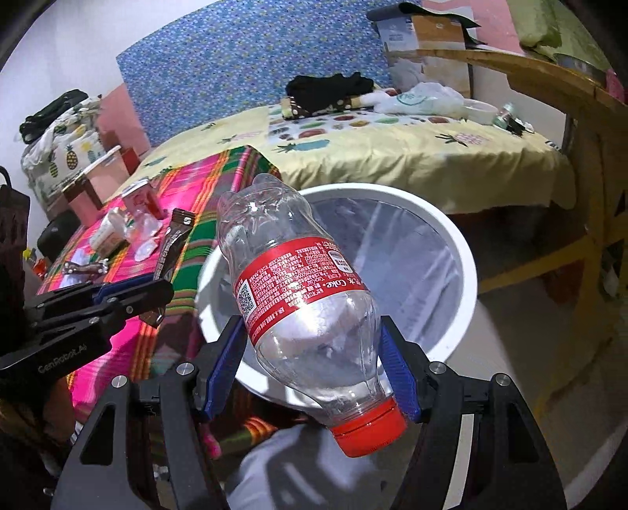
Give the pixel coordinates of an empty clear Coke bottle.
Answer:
[298, 283]

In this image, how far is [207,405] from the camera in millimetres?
62

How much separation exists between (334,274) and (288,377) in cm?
4.6

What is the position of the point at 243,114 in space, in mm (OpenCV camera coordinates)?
(-368, -848, 1188)

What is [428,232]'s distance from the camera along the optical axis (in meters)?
0.223

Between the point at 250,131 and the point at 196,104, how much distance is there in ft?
2.069

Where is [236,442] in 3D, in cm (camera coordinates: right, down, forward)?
(-6.1, 15.7, 15.8)

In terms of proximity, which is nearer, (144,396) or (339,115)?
(144,396)

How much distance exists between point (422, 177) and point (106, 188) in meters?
1.399

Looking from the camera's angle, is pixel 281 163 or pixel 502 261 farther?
pixel 502 261

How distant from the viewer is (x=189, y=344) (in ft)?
0.578

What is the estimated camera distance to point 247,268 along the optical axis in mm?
104

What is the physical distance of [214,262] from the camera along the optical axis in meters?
0.224

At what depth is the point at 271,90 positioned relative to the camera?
1.154 m

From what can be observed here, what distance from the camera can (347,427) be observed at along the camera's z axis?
0.081 metres

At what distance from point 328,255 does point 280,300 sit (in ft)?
0.096

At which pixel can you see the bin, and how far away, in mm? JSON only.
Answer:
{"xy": [463, 251], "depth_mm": 172}

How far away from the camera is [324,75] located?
110.1 centimetres

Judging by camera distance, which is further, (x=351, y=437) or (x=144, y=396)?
(x=351, y=437)
